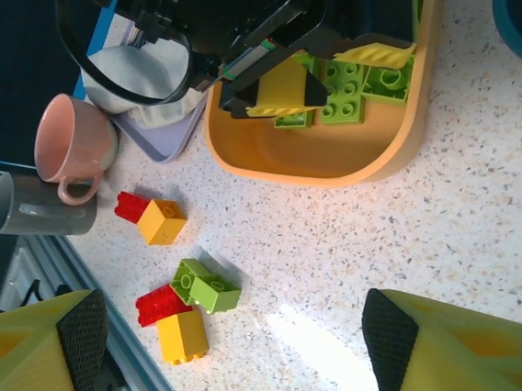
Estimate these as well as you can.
the yellow brick near (x=182, y=331) width (real) ... 4 cm
the lavender tray depth (from camera) ... 43 cm
range to the yellow brick near (x=182, y=331) ... 33 cm
